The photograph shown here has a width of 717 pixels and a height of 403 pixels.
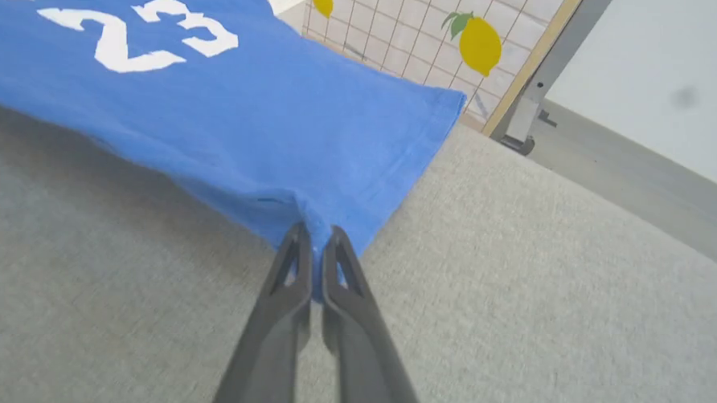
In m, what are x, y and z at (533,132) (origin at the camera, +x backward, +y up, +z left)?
(-0.987, 0.160, -0.403)

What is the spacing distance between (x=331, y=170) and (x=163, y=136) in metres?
0.094

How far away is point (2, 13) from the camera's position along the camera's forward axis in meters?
0.224

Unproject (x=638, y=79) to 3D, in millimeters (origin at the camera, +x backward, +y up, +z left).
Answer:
(-846, 239, -546)

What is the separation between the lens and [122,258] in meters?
0.174

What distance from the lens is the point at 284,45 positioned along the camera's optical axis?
31.4cm

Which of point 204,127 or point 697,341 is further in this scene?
point 697,341

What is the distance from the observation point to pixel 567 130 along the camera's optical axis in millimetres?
976

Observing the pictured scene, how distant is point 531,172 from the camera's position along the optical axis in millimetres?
310

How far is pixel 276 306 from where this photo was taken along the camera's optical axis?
76 millimetres

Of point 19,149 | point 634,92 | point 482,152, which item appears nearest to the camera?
point 19,149

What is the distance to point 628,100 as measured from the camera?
0.880 m

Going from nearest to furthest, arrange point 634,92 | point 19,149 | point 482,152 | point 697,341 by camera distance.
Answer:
point 19,149 → point 697,341 → point 482,152 → point 634,92

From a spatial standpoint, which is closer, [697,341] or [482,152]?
[697,341]

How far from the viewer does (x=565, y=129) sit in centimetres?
97.8

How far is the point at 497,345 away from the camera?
0.203 meters

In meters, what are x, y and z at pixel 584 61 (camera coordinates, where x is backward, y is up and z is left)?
(-0.869, 0.286, -0.457)

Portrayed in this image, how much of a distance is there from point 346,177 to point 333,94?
0.282 ft

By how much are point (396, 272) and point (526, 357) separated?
0.072 m

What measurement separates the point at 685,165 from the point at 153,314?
1.073m

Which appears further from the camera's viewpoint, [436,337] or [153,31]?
[153,31]

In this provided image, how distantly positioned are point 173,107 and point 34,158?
80 millimetres

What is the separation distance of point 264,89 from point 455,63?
24.43 inches
